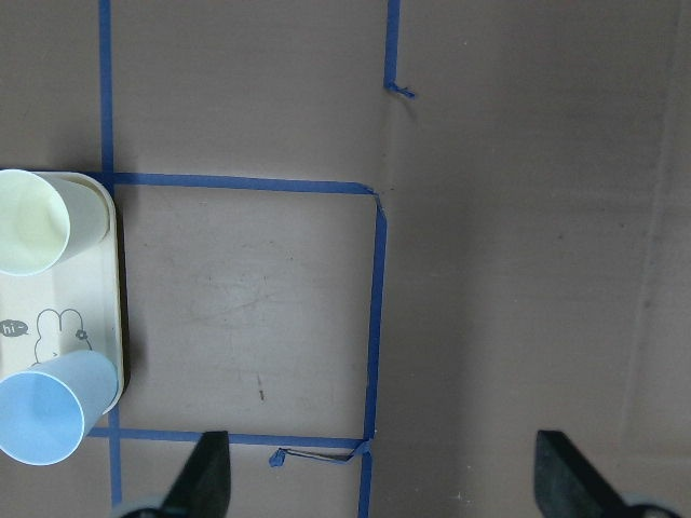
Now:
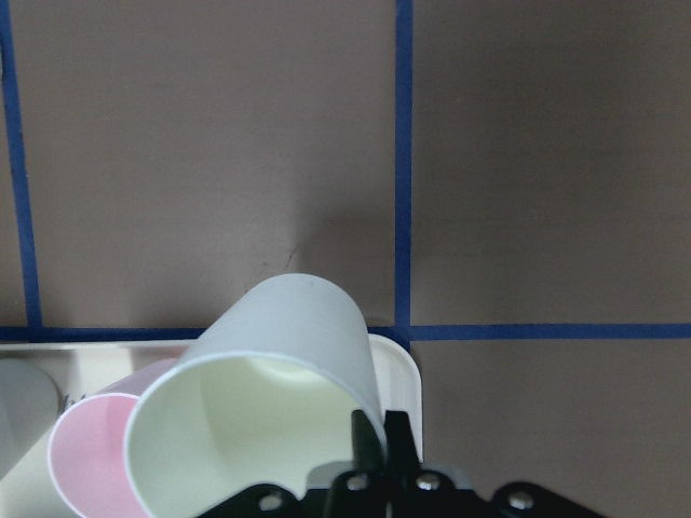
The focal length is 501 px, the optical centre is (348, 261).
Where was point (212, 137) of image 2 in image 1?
out of view
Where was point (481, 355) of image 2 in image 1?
[165, 197]
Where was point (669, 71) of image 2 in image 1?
out of view
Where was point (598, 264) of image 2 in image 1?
[247, 132]
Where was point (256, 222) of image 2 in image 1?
out of view
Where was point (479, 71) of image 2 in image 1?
out of view
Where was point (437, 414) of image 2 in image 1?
[135, 242]
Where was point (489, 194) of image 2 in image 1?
[166, 75]
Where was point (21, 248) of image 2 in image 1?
out of view
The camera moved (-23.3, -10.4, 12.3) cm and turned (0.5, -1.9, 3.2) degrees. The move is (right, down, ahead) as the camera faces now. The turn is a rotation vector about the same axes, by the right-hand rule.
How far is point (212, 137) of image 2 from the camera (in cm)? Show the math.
Match in image 1: out of view, so can't triangulate
Depth ≈ 30.5 cm
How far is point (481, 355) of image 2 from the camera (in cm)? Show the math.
Match in image 1: (165, 197)
Lens distortion: small
With the camera's turn undone = (165, 197) rotated by (-0.5, 1.9, -3.2) degrees = (181, 212)
Shift in x = 181 - 481 = -300 px
Pixels from centre = 181 - 348 = -167 px
Depth = (focal length * move right - pixels from centre * move ahead) / shift = (501 * (-23.3) - (-167) * 12.3) / (-300) = (-11673.3 - (-2054.1)) / (-300) = -9619.2 / (-300) = 32.1 cm
